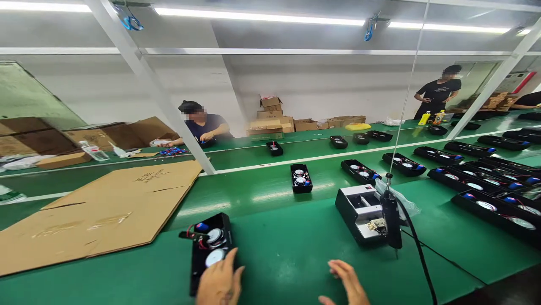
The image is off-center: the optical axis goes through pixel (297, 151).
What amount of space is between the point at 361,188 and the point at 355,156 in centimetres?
44.3

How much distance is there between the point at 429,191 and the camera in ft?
2.093

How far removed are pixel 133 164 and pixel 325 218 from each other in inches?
62.65

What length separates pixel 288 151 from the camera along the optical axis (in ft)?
3.686

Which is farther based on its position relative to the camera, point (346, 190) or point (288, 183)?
point (288, 183)

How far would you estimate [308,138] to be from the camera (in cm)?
135.5

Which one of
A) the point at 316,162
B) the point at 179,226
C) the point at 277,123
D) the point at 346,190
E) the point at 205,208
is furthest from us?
the point at 277,123

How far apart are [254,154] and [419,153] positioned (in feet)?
4.178

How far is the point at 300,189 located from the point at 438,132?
170.6 centimetres

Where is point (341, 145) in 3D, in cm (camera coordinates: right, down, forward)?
(39.0, -7.4, 116.8)

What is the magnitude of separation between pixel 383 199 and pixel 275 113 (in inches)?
109.78

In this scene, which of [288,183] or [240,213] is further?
[288,183]

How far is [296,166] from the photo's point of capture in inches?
30.61

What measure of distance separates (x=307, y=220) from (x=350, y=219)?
0.165 meters

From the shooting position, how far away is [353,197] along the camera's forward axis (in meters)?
0.483

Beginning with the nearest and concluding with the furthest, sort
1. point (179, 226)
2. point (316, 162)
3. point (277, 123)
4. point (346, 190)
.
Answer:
point (346, 190) → point (179, 226) → point (316, 162) → point (277, 123)

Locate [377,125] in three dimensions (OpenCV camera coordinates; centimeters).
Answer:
(107.7, -48.1, 178.5)

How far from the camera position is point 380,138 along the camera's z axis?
49.54 inches

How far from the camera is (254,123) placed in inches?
60.67

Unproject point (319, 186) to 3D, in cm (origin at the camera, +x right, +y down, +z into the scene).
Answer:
(12.0, 24.7, 71.9)

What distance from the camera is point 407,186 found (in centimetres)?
70.0

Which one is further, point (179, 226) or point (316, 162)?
point (316, 162)

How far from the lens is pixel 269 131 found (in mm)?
1291
